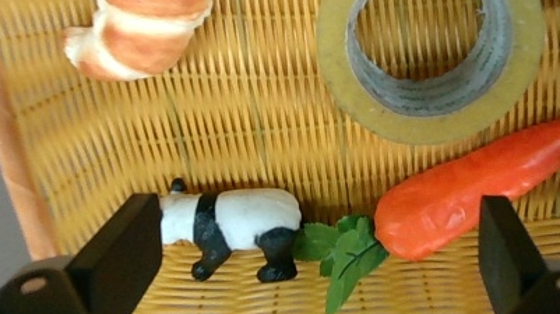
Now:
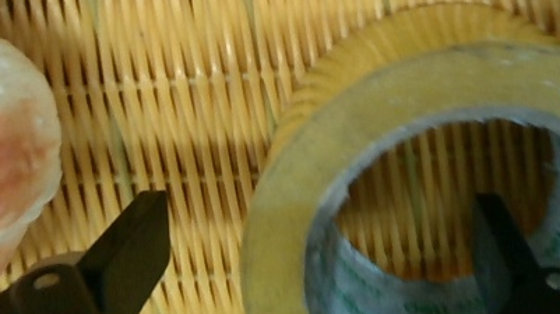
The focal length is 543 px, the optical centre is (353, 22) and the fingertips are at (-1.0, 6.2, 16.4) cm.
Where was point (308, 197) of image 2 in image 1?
out of view
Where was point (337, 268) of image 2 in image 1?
[360, 57]
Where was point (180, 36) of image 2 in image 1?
out of view
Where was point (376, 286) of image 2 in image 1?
[381, 76]
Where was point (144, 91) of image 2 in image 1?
out of view
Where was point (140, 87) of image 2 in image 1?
out of view
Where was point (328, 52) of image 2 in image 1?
out of view
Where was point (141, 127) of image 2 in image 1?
out of view
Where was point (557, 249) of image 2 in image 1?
[482, 52]
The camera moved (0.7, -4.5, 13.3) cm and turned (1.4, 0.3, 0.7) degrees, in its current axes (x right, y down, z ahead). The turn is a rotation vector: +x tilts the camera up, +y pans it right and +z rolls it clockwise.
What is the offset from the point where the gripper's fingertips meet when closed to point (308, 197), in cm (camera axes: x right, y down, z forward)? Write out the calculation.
In image 1: out of view, so can't triangulate
Estimated depth ≈ 12.3 cm
Right of the camera = (x − centre x) × depth ÷ focal length = (308 − 353) × 12.3 ÷ 543 = -1.0 cm
Down from the camera = (y − centre y) × depth ÷ focal length = (197 − 22) × 12.3 ÷ 543 = 4.0 cm
Offset = (right, down, depth) − fingertips = (-1.0, 4.0, 12.3) − (-1.0, 6.2, 16.4) = (0.0, -2.2, -4.1) cm
Between the fingers? no
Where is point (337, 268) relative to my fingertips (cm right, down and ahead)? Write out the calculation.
In image 1: (360, 57)
Lens distortion: small
With the camera's turn undone = (360, 57) rotated by (-1.4, -0.3, -0.7) degrees = (358, 70)
Parallax in y = 70 − 268 = -198 px
Pixels from centre = 70 − 22 = 48 px
Depth = (focal length × move down − pixels from centre × move ahead) ÷ parallax = (543 × (-4.5) − 48 × 13.3) ÷ (-198) = (-2443.5 − 638.4) ÷ (-198) = -3081.9 ÷ (-198) = 15.6 cm
Right of the camera = (x − centre x) × depth ÷ focal length = (337 − 353) × 15.6 ÷ 543 = -0.5 cm
Down from the camera = (y − centre y) × depth ÷ focal length = (268 − 22) × 15.6 ÷ 543 = 7.1 cm
Offset = (right, down, depth) − fingertips = (-0.5, 7.1, 15.6) − (-1.0, 6.2, 16.4) = (0.5, 0.9, -0.8) cm
Between the fingers? yes
